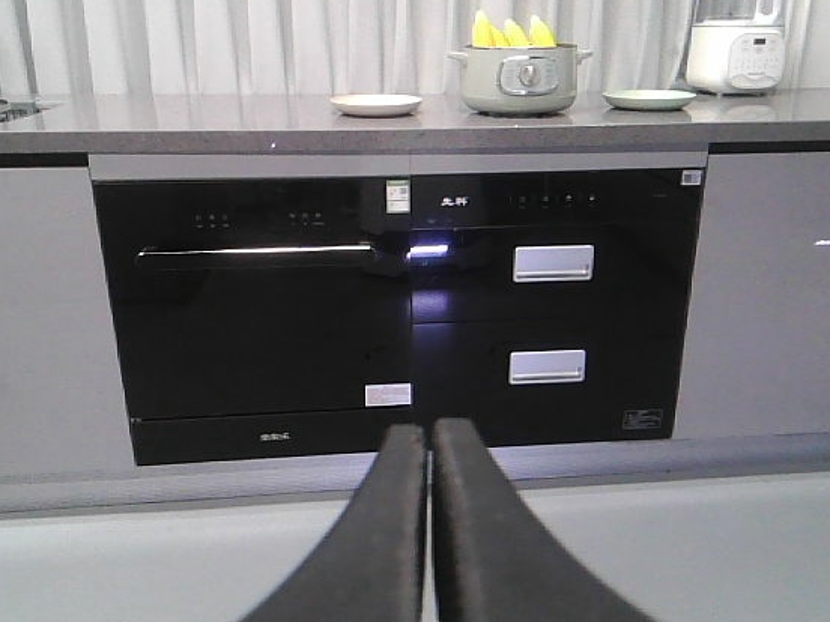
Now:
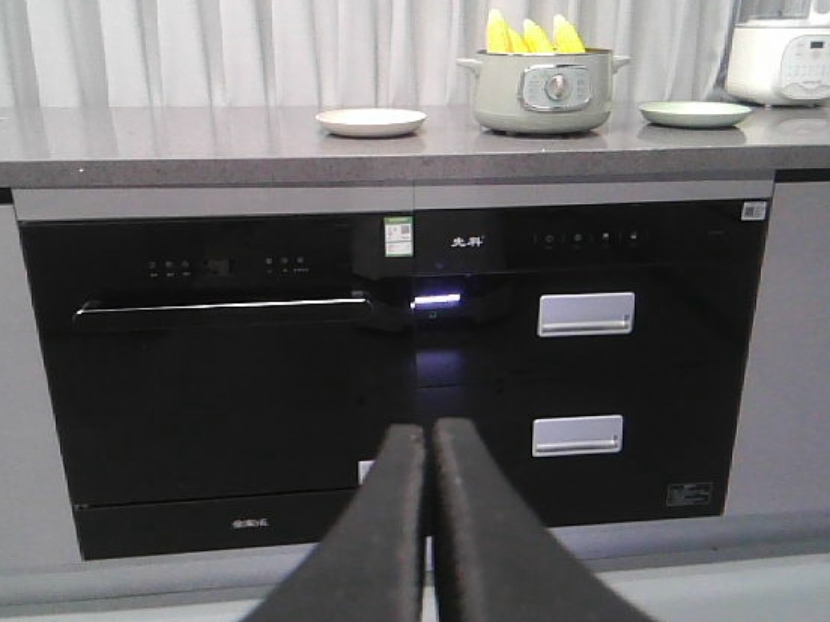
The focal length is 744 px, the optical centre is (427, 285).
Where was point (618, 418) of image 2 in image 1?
[581, 352]
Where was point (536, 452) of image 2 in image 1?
[512, 381]
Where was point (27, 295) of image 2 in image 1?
[98, 241]
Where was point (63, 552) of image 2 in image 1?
[121, 459]
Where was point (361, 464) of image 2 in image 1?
[367, 389]
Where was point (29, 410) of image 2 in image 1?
[97, 337]
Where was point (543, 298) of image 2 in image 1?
[517, 249]
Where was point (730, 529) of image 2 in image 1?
[678, 450]
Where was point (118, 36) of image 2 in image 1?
[160, 33]
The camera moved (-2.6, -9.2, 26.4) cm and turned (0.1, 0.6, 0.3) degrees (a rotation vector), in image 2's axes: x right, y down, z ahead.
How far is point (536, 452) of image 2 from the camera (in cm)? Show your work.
Same point in image 1: (512, 381)
Lens distortion: small
Without the rotation = (512, 381) rotated by (-0.1, -0.6, -0.3) degrees = (505, 382)
Parallax in y = 382 - 452 = -70 px
Pixels from centre = 382 - 285 = 97 px
Depth = (focal length * move down - pixels from centre * move ahead) / parallax = (744 * (-9.2) - 97 * 26.4) / (-70) = (-6844.8 - 2560.8) / (-70) = -9405.6 / (-70) = 134.4 cm
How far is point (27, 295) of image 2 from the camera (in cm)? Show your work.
Same point in image 1: (98, 241)
Lens distortion: small
Without the rotation = (98, 241) rotated by (-0.1, -0.6, -0.3) degrees = (88, 244)
Parallax in x = 88 - 27 = 61 px
Pixels from centre = 88 - 427 = -339 px
Depth = (focal length * move right - pixels from centre * move ahead) / parallax = (744 * (-2.6) - (-339) * 26.4) / 61 = (-1934.4 - (-8949.6)) / 61 = 7015.2 / 61 = 115.0 cm
